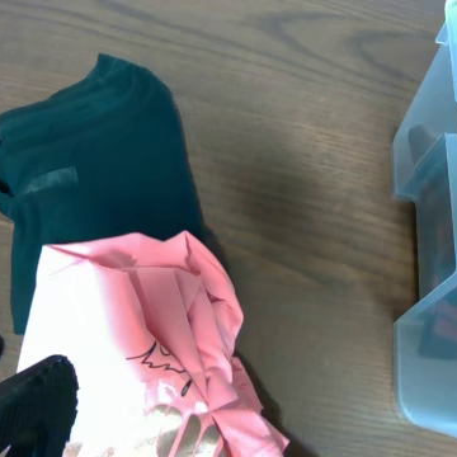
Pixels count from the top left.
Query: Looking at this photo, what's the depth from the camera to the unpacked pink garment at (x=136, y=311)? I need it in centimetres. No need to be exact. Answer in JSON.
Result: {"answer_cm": 21}
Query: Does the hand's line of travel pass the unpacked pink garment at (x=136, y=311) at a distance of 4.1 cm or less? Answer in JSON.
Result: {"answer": false}
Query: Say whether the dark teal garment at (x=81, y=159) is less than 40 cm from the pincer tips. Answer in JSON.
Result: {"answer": true}
